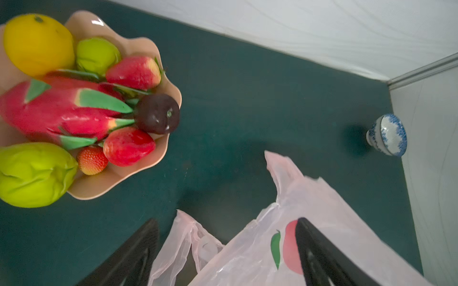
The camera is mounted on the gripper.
Operator: How much does the wrist need to advance for the fingertips to be even with the pink dragon fruit at (56, 109)?
A. 62 mm
B. 245 mm
C. 31 mm
D. 123 mm
Robot: D
Operator: need to line up on the yellow lemon at (37, 44), how much each way
A. 211 mm to the left, 96 mm up
B. 211 mm to the right, 96 mm up
C. 211 mm to the left, 96 mm down
D. 211 mm to the right, 96 mm down
Robot: A
Operator: Along the approach axis only, how far from the fingertips to the dark round fruit at (157, 114)?
A. 292 mm
B. 572 mm
C. 76 mm
D. 149 mm
Robot: D
Operator: From the jaws, how far left or right is the peach scalloped dish at (138, 168)?
A. 129 mm to the right
B. 129 mm to the left
Robot: B
Operator: How far forward until the jaws are level with the yellow lemon at (37, 44)?
A. 81 mm
B. 147 mm
Robot: B
Operator: Operator check: the small strawberry at (91, 160) left or right of TCP?
A. right
B. left
Robot: B
